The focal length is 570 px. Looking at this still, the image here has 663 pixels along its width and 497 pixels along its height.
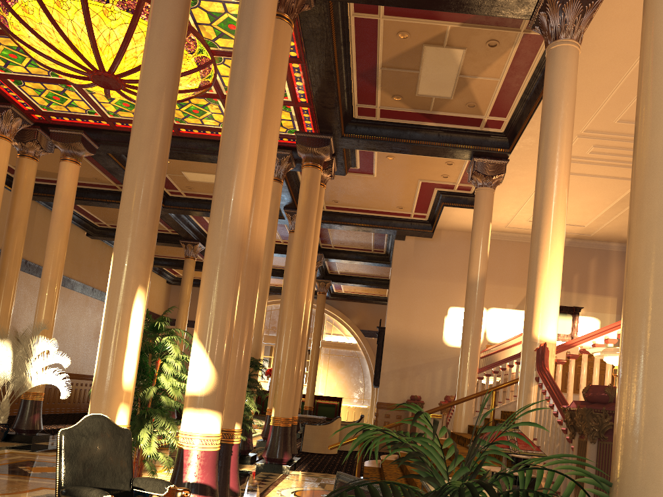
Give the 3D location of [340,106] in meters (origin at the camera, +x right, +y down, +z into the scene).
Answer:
(0.13, -2.22, 9.65)

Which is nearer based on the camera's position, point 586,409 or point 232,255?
point 586,409

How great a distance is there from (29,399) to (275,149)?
7460 millimetres

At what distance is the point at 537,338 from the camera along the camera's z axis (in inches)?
223

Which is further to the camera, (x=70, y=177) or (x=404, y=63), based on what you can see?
(x=70, y=177)

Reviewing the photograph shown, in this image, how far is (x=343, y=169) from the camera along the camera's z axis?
1197 cm

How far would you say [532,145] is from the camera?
10.9 meters

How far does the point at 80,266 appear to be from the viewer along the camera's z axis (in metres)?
19.7

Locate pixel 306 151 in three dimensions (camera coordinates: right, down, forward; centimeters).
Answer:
(-45, -167, 1063)

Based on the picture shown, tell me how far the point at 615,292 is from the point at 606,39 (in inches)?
371

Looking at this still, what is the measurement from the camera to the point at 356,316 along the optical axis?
88.7 feet

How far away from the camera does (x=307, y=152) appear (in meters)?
10.6

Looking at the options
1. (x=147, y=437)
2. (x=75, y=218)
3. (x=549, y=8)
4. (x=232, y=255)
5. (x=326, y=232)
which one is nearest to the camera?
(x=232, y=255)

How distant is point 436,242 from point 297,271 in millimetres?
7080

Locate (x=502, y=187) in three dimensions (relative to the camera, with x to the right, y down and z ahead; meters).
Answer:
(3.78, -1.35, 12.89)

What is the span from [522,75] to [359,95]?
2.58 meters

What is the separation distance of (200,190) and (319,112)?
623 centimetres

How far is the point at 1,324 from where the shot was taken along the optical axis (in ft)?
36.4

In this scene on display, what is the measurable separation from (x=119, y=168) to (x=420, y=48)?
7823mm

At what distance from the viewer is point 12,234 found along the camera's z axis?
37.8 feet

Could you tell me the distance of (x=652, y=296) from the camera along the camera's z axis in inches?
63.5

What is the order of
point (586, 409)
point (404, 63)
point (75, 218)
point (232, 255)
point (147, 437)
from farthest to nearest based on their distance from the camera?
point (75, 218) > point (404, 63) > point (147, 437) > point (232, 255) > point (586, 409)
